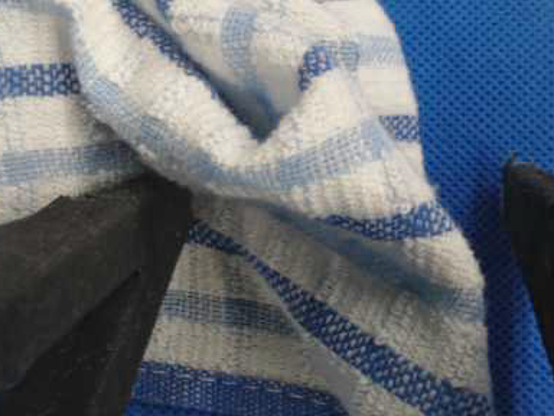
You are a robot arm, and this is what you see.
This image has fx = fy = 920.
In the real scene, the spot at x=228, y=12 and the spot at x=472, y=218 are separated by 5 centimeters, point to point.
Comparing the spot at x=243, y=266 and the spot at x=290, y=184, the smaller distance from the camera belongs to the spot at x=290, y=184.
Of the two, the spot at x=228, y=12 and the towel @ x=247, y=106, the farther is the towel @ x=247, y=106.
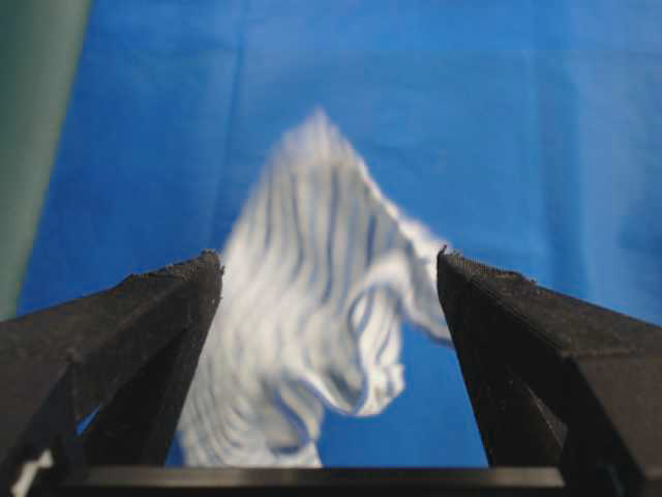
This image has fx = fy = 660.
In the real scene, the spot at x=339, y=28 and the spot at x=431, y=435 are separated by 38 centimeters, point to point.
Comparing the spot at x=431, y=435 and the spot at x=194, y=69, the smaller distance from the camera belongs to the spot at x=431, y=435.
